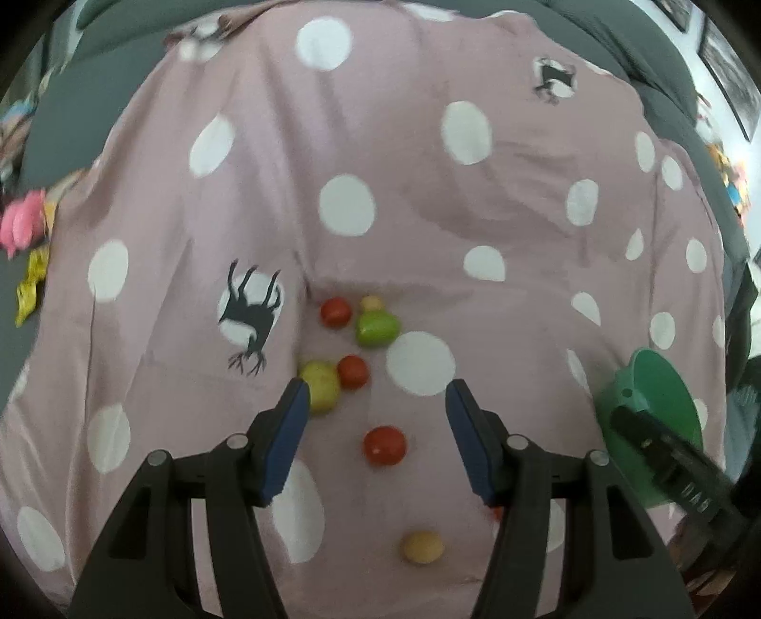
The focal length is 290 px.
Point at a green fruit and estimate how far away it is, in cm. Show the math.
Position in the image: (379, 327)
Endpoints: (356, 328), (400, 328)
Span in the image = 400 - 356 = 44 px
Real span ~ 4.1 cm
Depth = focal length * real span / span in the image = 290 * 4.1 / 44 = 27.0 cm
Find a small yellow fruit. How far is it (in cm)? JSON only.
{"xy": [421, 546], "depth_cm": 14.5}
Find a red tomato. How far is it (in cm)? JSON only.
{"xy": [384, 444], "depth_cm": 18.7}
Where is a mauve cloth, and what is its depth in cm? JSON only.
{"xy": [450, 166], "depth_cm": 29.2}
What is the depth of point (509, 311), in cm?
31.6
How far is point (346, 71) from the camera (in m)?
0.230
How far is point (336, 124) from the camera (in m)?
0.261
